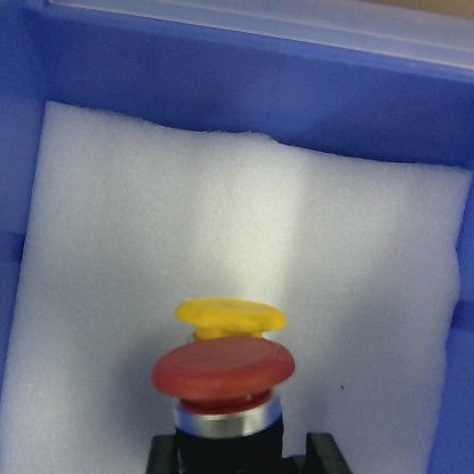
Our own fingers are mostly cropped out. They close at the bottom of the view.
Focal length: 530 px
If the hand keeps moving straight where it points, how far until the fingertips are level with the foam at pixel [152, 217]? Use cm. 5.7 cm.
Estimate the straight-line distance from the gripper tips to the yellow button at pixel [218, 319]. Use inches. 1.8 in.
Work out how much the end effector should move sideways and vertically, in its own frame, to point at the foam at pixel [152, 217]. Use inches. 1.2 in to the left, 2.9 in up.
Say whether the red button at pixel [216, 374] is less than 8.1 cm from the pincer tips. Yes.
